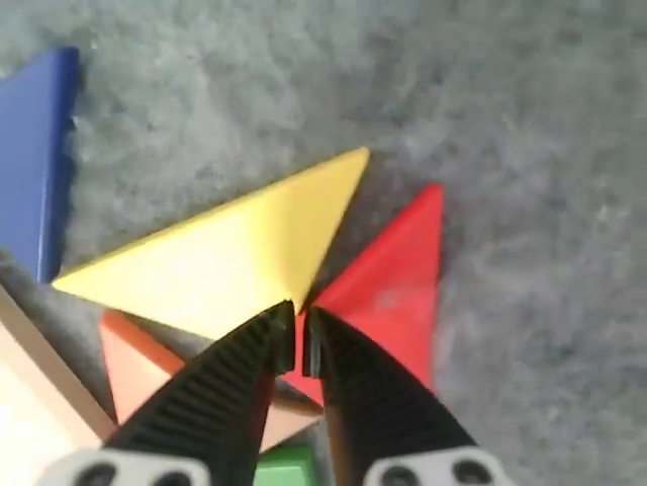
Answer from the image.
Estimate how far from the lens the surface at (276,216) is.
5.0 in
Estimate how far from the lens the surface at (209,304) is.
5.5 in
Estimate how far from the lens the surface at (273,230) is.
5.1 in
